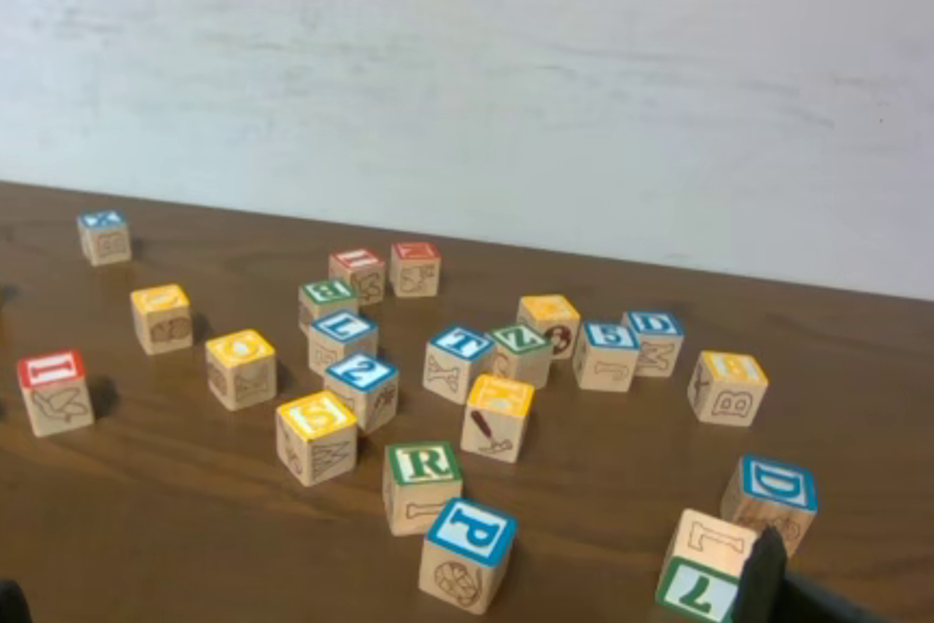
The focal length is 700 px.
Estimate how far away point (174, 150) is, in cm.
61.7
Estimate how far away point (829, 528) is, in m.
0.338
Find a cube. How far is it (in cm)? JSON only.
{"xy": [468, 541], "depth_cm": 27.7}
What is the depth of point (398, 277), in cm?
50.4
